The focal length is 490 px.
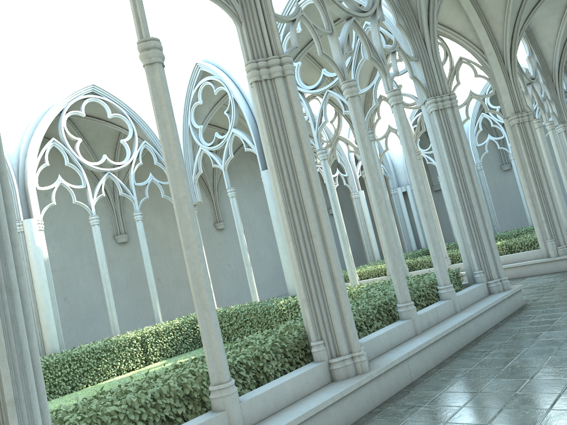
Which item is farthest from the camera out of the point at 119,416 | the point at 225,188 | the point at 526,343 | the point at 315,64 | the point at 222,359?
the point at 225,188

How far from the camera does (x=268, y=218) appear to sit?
23426mm

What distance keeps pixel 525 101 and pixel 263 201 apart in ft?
41.6

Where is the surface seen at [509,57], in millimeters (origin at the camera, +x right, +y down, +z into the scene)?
(5762, -3956, 12508)

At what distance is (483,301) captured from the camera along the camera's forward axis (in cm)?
815

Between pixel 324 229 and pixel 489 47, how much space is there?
9584mm

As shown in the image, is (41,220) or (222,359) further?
(41,220)

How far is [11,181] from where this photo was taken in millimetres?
11529

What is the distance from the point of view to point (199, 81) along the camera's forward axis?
14.1 metres

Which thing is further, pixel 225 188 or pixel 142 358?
pixel 225 188

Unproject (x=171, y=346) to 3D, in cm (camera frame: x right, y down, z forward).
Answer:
(-285, 340, 1248)

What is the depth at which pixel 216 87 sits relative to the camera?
13588 mm

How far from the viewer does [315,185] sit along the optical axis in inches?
219

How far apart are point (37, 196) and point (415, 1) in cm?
1303

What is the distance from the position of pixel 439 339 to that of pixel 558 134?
12560mm

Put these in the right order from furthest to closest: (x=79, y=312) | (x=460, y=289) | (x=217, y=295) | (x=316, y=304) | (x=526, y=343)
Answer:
(x=217, y=295) → (x=79, y=312) → (x=460, y=289) → (x=526, y=343) → (x=316, y=304)

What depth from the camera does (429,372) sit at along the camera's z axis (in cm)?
607

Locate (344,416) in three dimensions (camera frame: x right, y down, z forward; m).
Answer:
(0.60, 2.02, 4.86)

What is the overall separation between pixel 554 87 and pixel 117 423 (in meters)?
16.8

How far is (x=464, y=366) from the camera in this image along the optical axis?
19.5 feet

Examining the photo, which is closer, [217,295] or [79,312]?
[79,312]

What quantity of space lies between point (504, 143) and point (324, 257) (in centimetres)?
2264

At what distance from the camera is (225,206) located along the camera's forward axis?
21.7m
